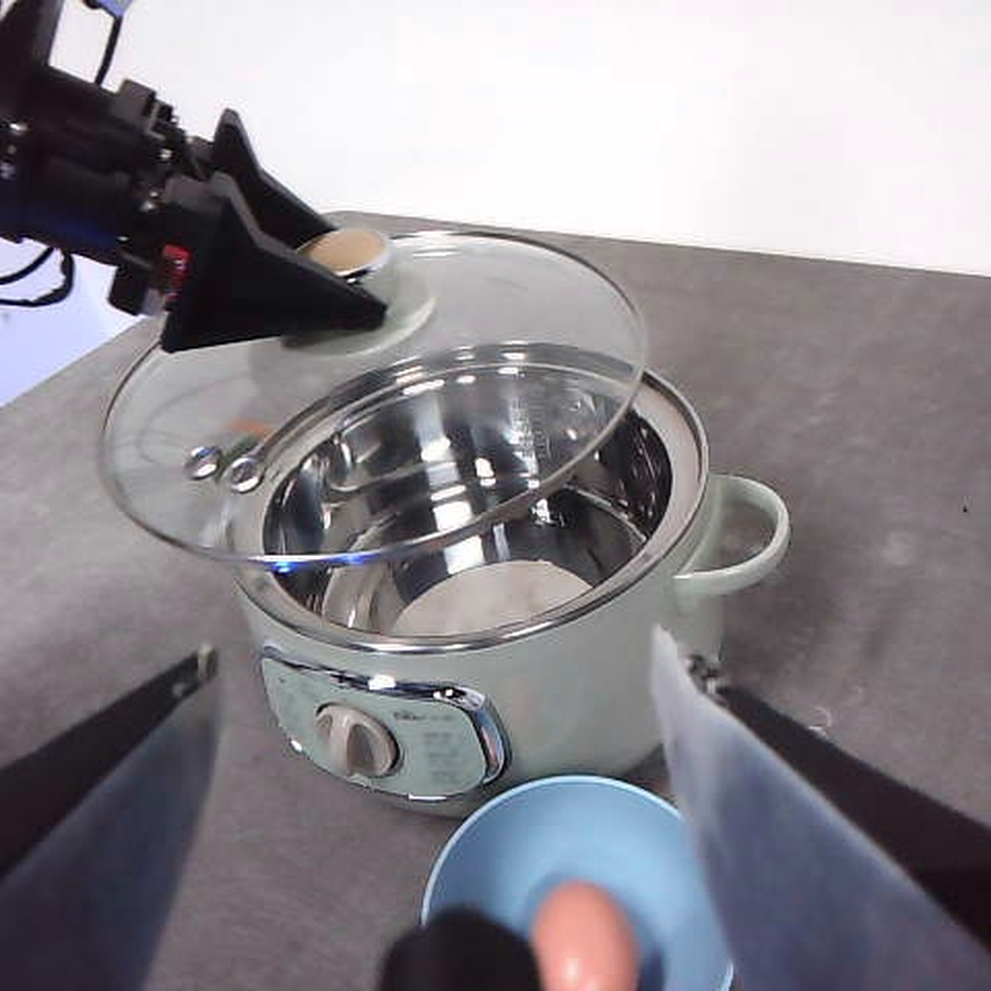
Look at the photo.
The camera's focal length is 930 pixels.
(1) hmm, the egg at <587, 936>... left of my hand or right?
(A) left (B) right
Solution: B
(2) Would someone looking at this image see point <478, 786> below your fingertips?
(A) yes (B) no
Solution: A
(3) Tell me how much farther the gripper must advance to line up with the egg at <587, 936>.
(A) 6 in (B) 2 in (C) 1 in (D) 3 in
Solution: A
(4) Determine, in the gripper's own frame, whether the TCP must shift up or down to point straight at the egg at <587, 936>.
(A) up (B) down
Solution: B
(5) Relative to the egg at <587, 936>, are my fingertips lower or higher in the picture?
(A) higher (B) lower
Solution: A
